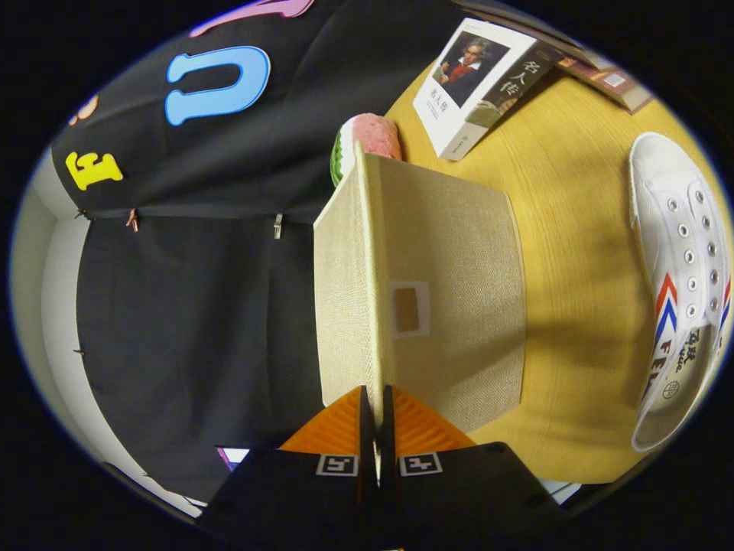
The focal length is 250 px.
depth reading for pixel (241, 257):
94 centimeters
depth of pixel (336, 164):
42 centimeters
real distance pixel (417, 321) to pixel (384, 225):
7 centimeters
pixel (417, 321) distance from viewpoint:
16 centimeters
pixel (377, 188) observed depth:
16 centimeters
distance camera to pixel (436, 367):
16 centimeters
